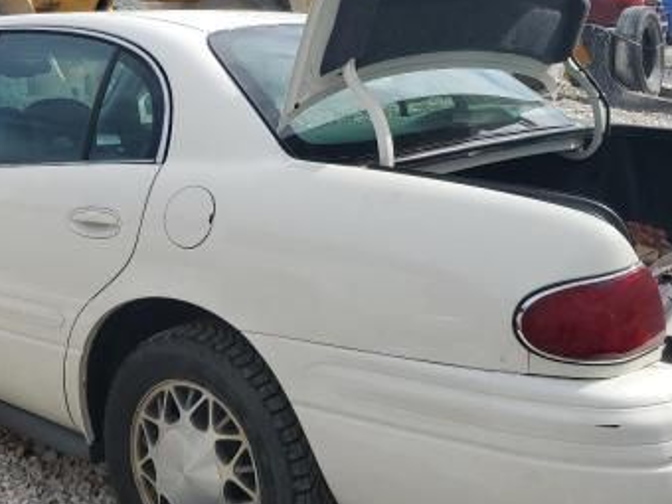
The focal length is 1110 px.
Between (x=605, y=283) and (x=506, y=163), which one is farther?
(x=506, y=163)

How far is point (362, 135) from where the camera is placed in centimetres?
294

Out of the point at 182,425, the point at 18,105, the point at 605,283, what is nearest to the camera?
the point at 605,283

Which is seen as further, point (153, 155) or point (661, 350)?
point (153, 155)

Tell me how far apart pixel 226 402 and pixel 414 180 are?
72 centimetres

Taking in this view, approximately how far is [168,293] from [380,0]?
92 cm

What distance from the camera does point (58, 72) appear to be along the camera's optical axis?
332 cm

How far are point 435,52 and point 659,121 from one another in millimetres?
9366

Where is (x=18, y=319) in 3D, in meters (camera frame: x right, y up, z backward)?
(-0.92, -0.20, -3.17)

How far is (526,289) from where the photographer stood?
2322 mm

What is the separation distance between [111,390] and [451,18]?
1412 millimetres

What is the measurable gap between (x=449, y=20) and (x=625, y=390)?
129 centimetres

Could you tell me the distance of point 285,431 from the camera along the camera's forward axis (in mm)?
2645

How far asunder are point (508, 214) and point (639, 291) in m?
0.31

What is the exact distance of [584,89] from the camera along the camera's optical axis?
12.4ft

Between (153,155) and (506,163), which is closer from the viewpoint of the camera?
(153,155)

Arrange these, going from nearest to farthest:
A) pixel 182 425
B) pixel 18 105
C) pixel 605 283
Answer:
pixel 605 283, pixel 182 425, pixel 18 105

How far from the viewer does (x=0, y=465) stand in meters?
3.65

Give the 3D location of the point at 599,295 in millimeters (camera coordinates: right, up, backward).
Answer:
(537, -88, -2326)

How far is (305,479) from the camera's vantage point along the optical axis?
8.70 ft

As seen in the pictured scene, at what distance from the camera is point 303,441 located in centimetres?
266

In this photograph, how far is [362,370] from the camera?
8.15 ft

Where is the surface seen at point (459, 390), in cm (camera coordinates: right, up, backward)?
(26, -29, -237)
